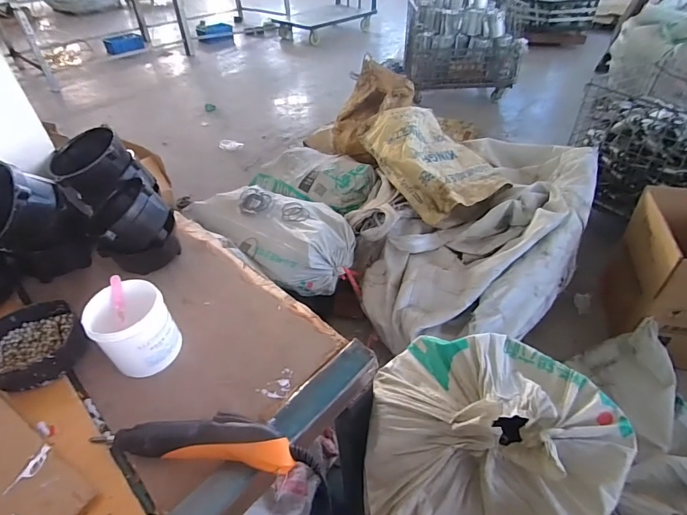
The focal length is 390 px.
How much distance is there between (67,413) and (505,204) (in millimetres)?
1436

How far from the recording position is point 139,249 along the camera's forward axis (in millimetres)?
648

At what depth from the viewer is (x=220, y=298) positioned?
66.1 cm

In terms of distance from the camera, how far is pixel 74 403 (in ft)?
1.731

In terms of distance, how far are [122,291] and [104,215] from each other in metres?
0.218

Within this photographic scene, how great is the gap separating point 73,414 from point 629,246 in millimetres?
1733

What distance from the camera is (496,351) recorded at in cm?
61.1

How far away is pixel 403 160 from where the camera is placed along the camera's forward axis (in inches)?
64.79

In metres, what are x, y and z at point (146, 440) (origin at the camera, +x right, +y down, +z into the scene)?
(-0.228, 0.212, 0.458)

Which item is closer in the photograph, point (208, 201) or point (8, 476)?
point (8, 476)

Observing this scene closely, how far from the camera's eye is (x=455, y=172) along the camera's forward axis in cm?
171.4

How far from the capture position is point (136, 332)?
1.655 feet

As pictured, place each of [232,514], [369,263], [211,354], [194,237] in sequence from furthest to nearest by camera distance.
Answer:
[369,263] → [194,237] → [211,354] → [232,514]

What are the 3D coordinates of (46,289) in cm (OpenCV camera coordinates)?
(-51.7, 5.6, 68.3)

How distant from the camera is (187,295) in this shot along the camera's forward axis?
674 millimetres

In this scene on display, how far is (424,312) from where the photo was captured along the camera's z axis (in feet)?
4.467

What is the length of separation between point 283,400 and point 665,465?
110.7 cm

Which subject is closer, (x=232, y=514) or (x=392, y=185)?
(x=232, y=514)

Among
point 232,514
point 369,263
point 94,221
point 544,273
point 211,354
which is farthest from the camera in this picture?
point 369,263

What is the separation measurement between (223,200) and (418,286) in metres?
0.927

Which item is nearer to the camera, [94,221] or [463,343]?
[463,343]

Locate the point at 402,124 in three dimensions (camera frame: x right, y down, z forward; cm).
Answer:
(26.4, -59.6, 177.1)
